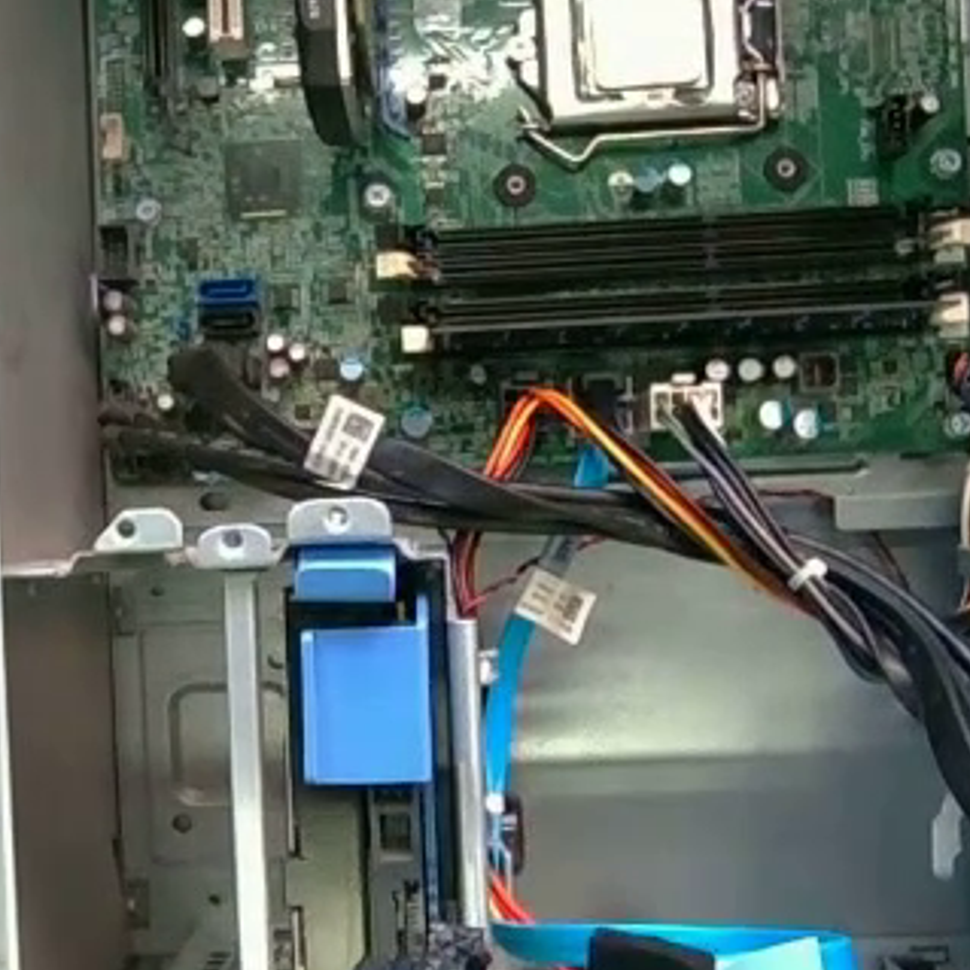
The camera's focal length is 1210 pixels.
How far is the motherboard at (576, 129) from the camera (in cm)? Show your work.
Actual size ≈ 24.5 cm
Endpoints: (95, 129), (968, 129)
Apparent size = 968 − 95 = 873 px
Depth = focal length × actual size ÷ apparent size = 1210 × 24.5 ÷ 873 = 34.0 cm
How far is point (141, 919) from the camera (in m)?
0.357
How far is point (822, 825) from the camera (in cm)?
34.9
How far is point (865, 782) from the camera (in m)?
0.349
